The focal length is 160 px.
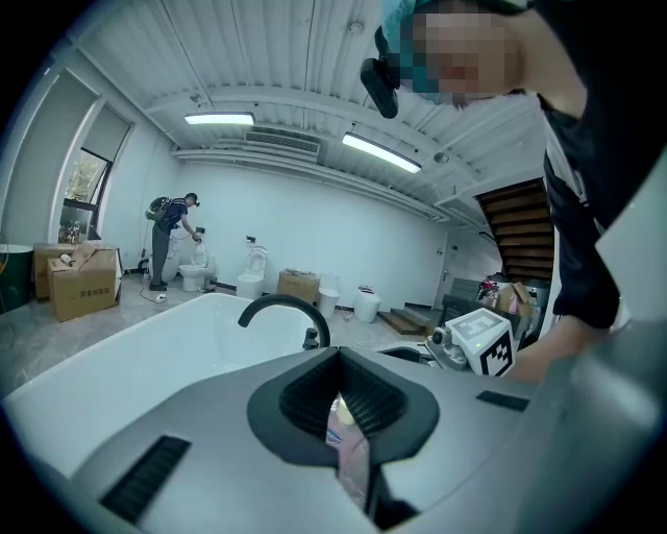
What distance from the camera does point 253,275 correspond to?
2.546 metres

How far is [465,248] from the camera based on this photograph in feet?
12.405

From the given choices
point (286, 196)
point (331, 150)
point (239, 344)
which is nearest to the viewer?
point (239, 344)

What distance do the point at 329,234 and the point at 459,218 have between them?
2938 mm

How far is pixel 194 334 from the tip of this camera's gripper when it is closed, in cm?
104.1

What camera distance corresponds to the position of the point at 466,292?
2003 mm

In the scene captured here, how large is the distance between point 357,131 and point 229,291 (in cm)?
359.8

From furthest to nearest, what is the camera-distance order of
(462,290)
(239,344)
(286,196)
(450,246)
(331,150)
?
(450,246)
(286,196)
(331,150)
(462,290)
(239,344)

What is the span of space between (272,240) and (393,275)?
2689 millimetres

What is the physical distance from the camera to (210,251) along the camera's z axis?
2740 mm

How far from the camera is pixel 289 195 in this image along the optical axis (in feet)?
9.657

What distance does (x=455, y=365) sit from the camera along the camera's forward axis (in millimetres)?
134

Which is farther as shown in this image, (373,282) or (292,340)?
(373,282)

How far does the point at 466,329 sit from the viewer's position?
0.534 feet

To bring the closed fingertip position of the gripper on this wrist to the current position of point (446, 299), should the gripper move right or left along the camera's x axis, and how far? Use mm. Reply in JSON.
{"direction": "right", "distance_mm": 1459}

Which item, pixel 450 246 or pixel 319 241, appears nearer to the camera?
pixel 319 241

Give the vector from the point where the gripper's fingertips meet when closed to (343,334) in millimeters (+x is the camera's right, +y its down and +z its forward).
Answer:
(126, 997, 2175)

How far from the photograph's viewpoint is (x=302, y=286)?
2326 mm

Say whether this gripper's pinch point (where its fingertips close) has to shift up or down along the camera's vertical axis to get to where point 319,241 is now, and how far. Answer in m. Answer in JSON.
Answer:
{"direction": "up", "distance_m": 0.533}

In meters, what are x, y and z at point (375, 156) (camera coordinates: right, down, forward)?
(0.720, -1.904, 2.401)

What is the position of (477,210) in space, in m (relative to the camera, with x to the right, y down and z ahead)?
(2.929, -1.133, 2.470)

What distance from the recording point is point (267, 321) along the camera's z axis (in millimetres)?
994

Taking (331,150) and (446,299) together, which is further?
(331,150)

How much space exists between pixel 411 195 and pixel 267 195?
3117 mm

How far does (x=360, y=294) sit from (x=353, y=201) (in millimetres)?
1918

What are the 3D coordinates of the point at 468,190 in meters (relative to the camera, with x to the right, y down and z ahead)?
(2.274, -1.278, 2.051)

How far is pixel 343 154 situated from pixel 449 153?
5.814 ft
